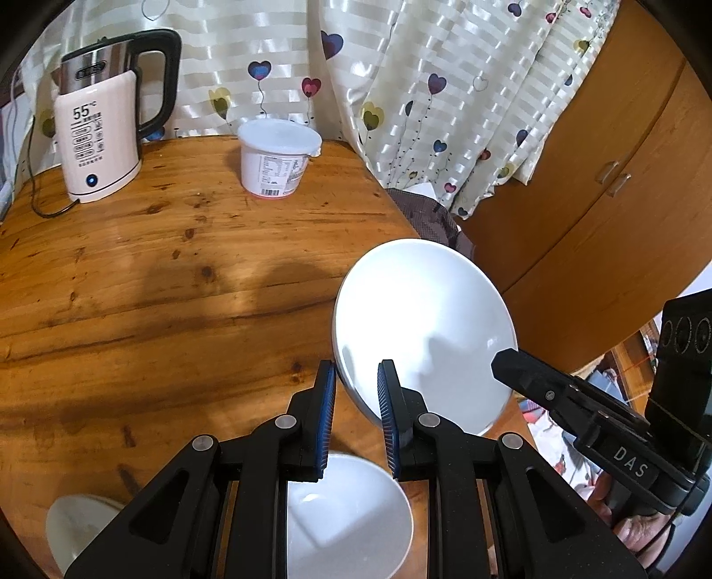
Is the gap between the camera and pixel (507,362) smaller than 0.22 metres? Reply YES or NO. YES
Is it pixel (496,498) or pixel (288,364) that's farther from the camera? Pixel (288,364)
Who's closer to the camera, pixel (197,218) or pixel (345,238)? Pixel (197,218)
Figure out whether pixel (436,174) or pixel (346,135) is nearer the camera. Pixel (346,135)
